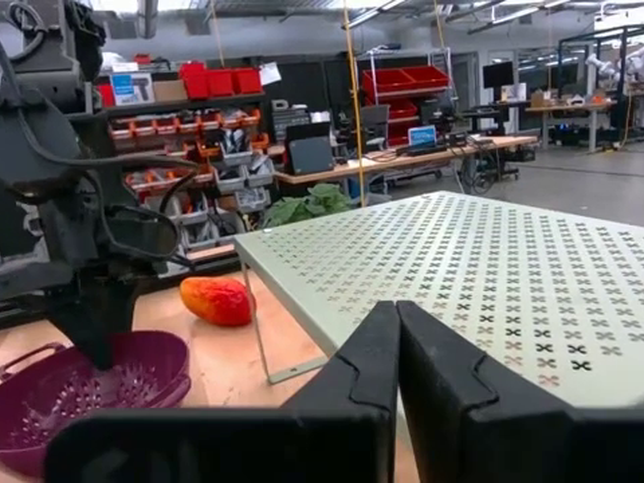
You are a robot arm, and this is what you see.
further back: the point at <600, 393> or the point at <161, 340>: point at <161, 340>
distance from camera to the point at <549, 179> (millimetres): 4613
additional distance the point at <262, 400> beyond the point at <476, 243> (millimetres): 118
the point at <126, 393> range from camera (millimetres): 399
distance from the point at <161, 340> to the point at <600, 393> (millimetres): 364
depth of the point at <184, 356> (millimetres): 383
